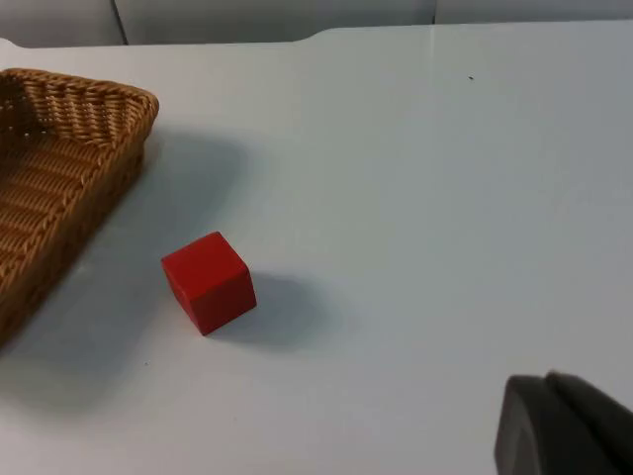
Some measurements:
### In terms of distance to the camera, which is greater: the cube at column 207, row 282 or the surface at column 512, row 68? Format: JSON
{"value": "surface at column 512, row 68"}

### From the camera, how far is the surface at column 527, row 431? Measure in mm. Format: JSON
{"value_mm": 102}

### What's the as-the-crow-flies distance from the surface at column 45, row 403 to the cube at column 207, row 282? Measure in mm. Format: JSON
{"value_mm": 145}

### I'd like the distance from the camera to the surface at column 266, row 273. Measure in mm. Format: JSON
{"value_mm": 507}

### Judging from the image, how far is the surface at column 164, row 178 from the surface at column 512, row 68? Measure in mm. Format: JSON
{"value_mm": 402}

